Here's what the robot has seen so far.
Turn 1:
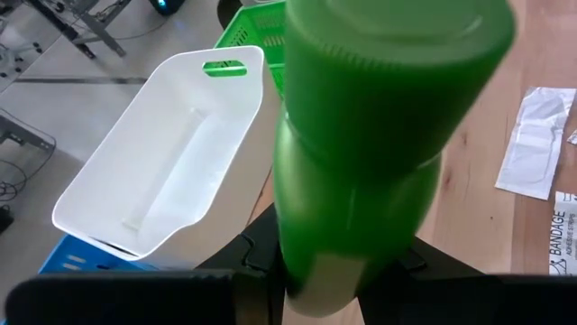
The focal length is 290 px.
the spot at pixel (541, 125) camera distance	8 inches.
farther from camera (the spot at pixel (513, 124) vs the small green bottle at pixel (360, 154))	The spot at pixel (513, 124).
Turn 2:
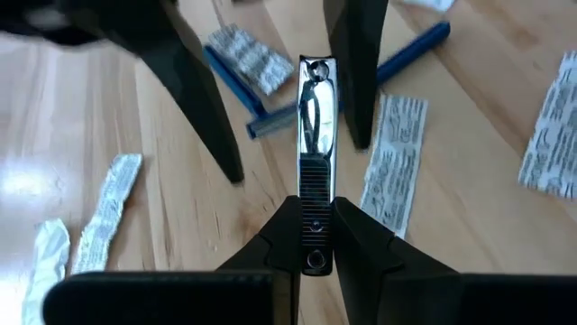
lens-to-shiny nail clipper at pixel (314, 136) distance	4 inches.
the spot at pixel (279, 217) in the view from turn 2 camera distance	3 inches.
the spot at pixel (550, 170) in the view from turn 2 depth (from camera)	6 inches.
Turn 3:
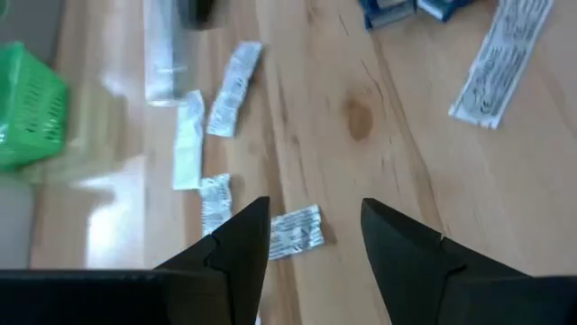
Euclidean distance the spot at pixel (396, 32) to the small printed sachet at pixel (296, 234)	6 inches.
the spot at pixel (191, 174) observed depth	10 inches.
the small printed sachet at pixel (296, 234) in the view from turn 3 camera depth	8 inches.
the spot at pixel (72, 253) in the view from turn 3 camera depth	11 inches.
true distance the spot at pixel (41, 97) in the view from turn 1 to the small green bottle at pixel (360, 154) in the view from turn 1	164 inches.
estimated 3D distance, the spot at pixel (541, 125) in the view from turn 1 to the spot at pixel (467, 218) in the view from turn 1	4 inches.
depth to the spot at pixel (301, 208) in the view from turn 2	4 inches.
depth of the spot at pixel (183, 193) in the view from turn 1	12 inches.
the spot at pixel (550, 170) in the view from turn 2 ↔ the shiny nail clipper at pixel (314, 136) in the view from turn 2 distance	5 inches.
